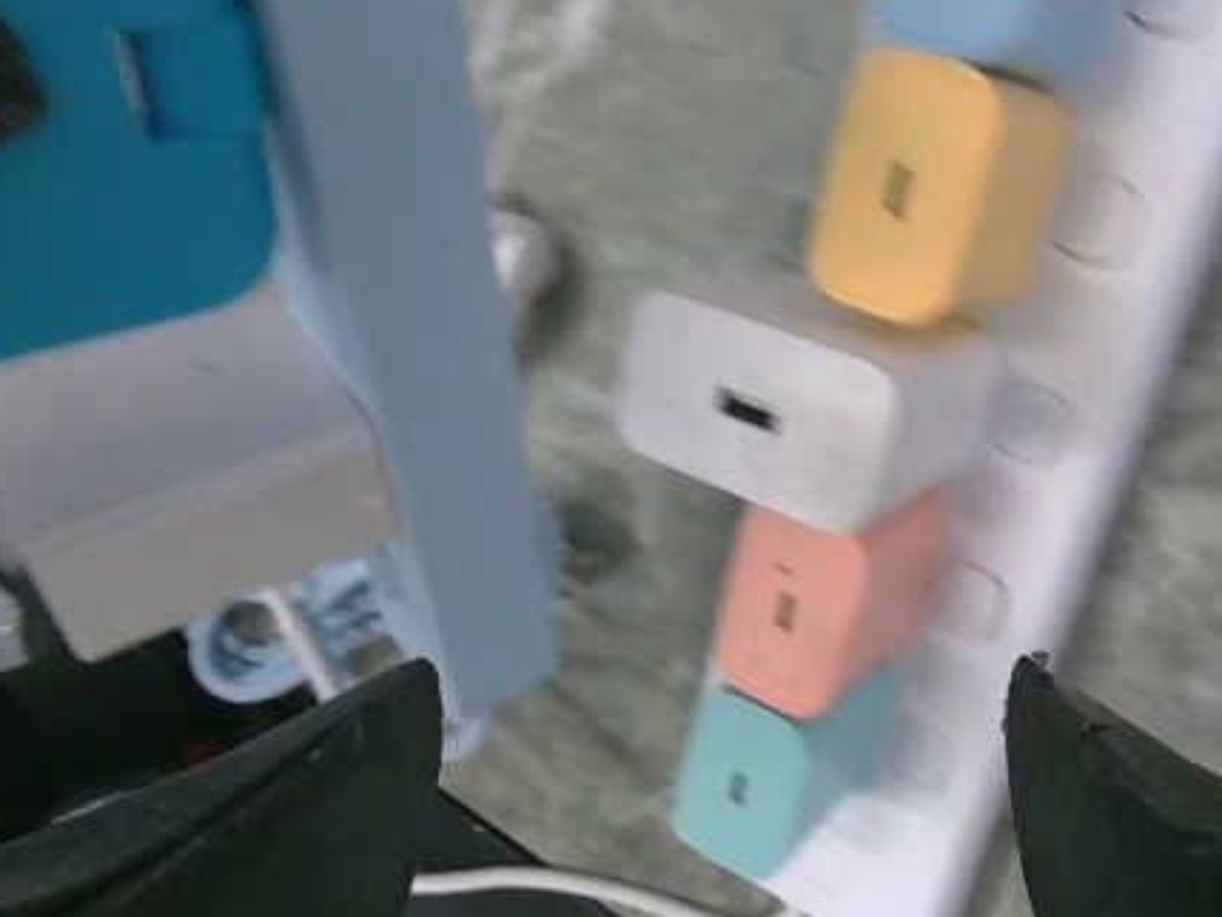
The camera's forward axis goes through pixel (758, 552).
Q1. how far is the white block-shaped charger plug from the camera along each axis (x right, y up, z backward)? give three numbers in meters.
A1. (0.001, 0.029, -0.195)

Q2. Hey, could you tell me where the power strip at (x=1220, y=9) sits relative to the gripper camera? Give me x, y, z in meters, with the axes defined as x right, y up, z backward.
A2. (0.081, 0.095, -0.193)

